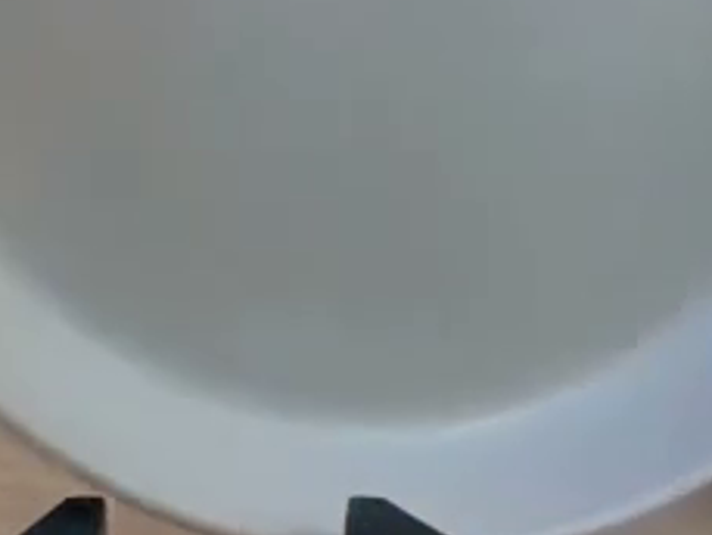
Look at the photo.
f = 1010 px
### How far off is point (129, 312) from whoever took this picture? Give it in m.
0.122

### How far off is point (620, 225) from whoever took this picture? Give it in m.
0.156

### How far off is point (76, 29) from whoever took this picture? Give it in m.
0.114

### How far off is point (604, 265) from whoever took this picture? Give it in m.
0.156

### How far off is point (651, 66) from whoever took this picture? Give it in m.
0.157

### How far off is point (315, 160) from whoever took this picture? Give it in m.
0.133

